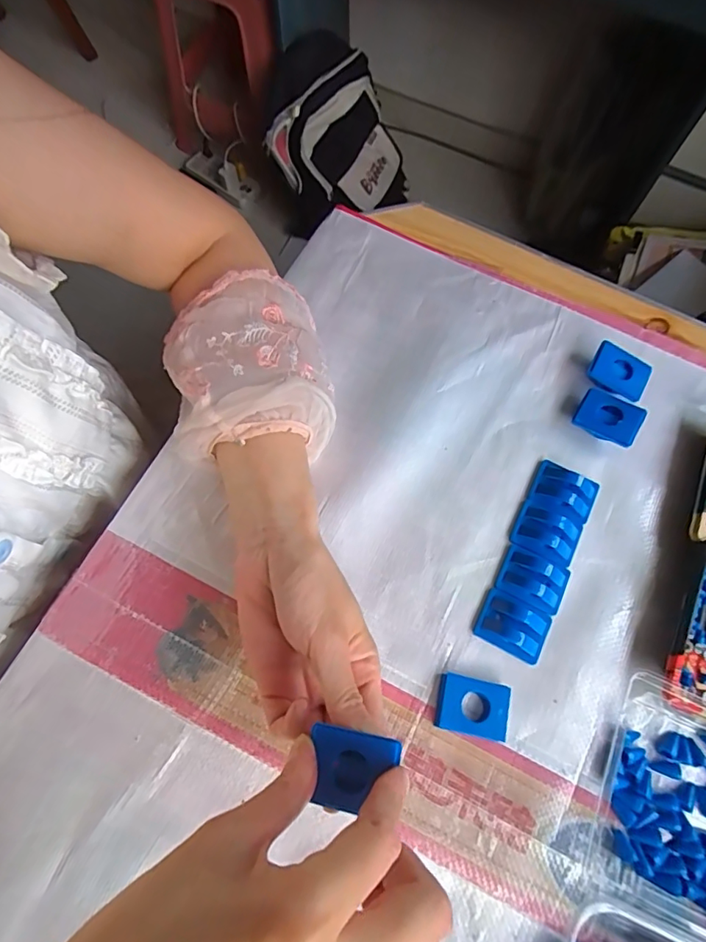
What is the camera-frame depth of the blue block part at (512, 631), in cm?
33.3
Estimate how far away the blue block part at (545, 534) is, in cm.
35.5
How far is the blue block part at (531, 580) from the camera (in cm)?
34.4
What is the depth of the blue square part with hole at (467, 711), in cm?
31.9
